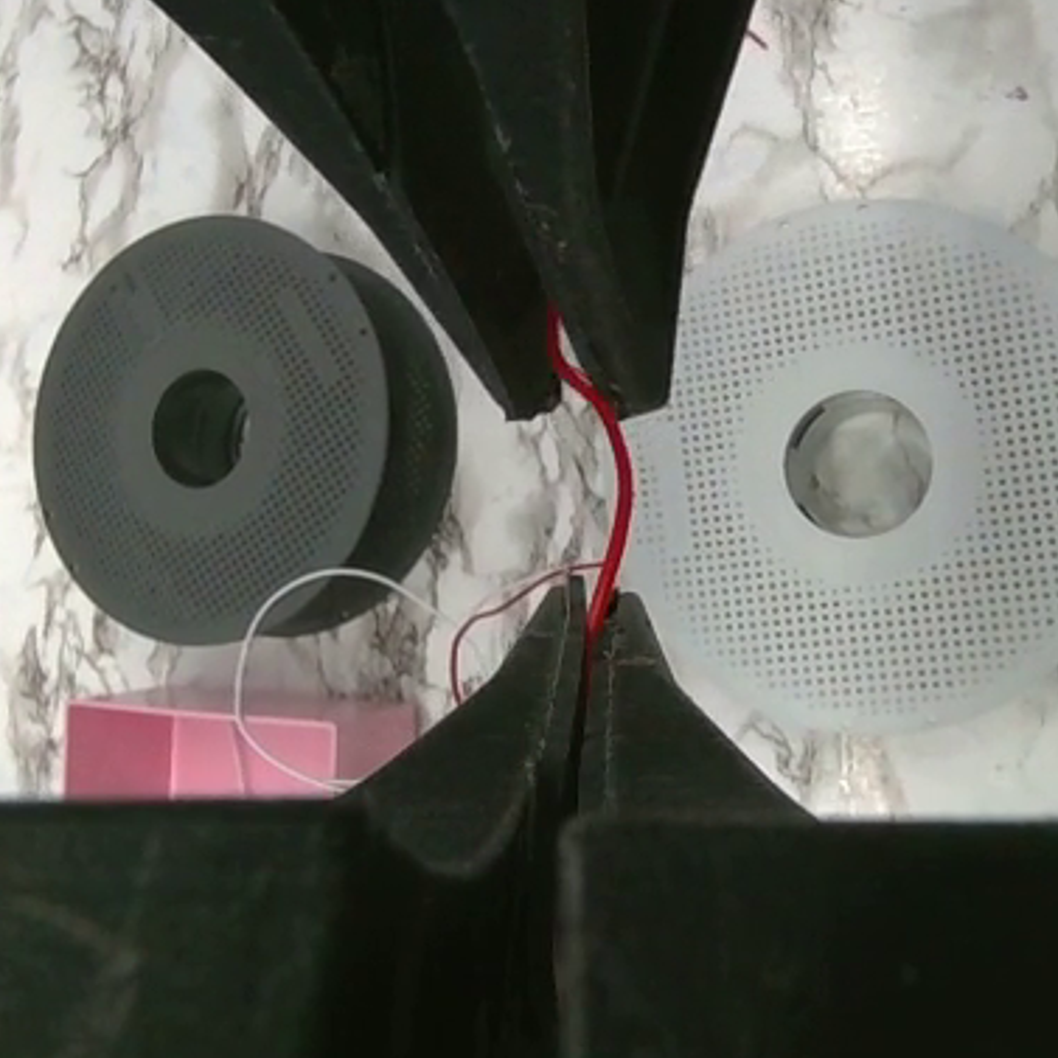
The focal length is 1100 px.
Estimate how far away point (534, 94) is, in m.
0.12
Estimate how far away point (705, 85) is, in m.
0.15
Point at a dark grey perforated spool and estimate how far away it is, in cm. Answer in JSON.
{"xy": [209, 453], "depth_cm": 55.1}
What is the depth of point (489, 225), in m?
0.15
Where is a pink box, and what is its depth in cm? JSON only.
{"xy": [127, 750], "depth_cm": 54.4}
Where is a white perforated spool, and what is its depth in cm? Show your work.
Pixel: (913, 624)
Endpoints: (885, 203), (885, 728)
Span in pixels = 728 - 203 = 525 px
Actual span ≈ 19.4 cm
Distance from the camera = focal length × actual span / span in pixels = 1100 × 19.4 / 525 = 40.6 cm
